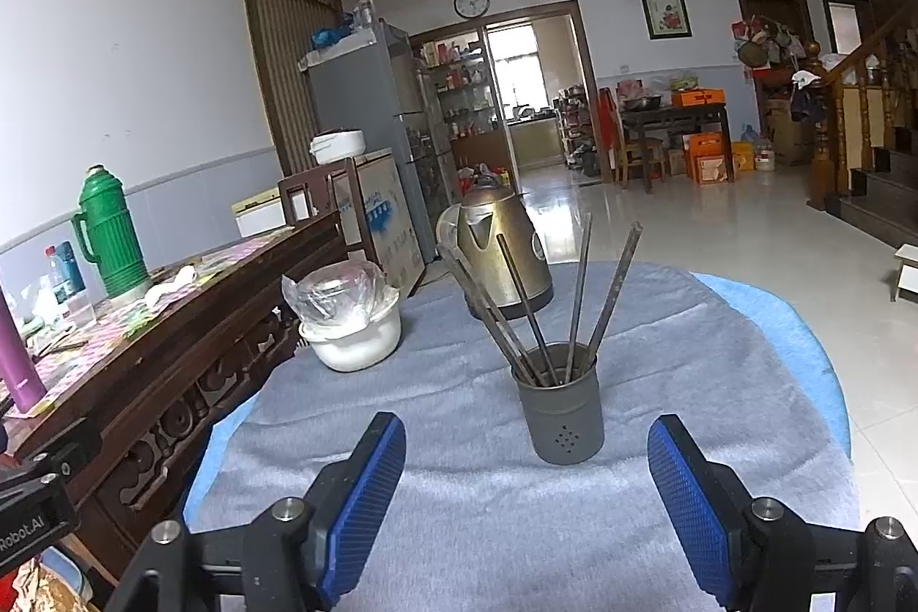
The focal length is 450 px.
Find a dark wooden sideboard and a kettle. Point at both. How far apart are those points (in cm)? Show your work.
Dark wooden sideboard: pixel (154, 398), depth ≈ 47.5 cm
Kettle: pixel (488, 213), depth ≈ 69.8 cm
Difference across the image ≈ 54.6 cm
Depth difference = 69.8 - 47.5 = 22.3 cm
Total distance = sqrt(difference across the image^2 + depth difference^2) = sqrt(54.6^2 + 22.3^2) = 59.0 cm
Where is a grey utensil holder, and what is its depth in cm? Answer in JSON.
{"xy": [565, 424], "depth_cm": 40.0}
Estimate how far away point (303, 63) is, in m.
2.616
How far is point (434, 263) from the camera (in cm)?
314.0
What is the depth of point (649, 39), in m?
3.965
